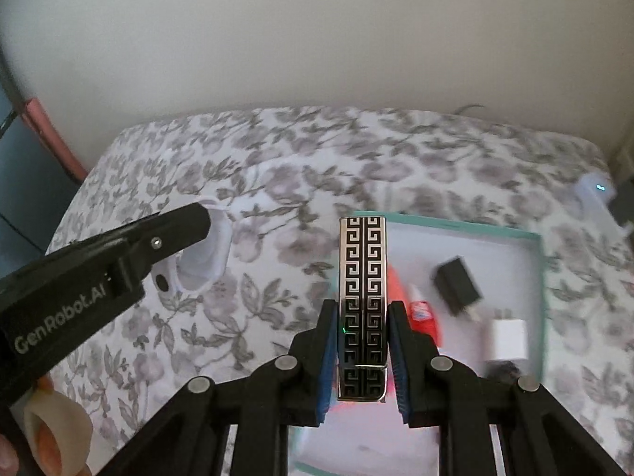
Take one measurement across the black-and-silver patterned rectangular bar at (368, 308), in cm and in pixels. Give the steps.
Actual span ≈ 1.8 cm
Edges: (339, 308), (386, 308)
Apparent span = 386 - 339 = 47 px
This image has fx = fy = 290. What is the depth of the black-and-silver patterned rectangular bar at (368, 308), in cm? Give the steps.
Distance = focal length · actual span / apparent span = 290 · 1.8 / 47 = 11.1 cm
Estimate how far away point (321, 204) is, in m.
0.394
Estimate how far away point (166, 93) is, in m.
0.566
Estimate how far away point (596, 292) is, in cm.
27.7
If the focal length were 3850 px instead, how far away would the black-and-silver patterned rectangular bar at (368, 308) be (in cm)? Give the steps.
Distance = focal length · actual span / apparent span = 3850 · 1.8 / 47 = 147.4 cm
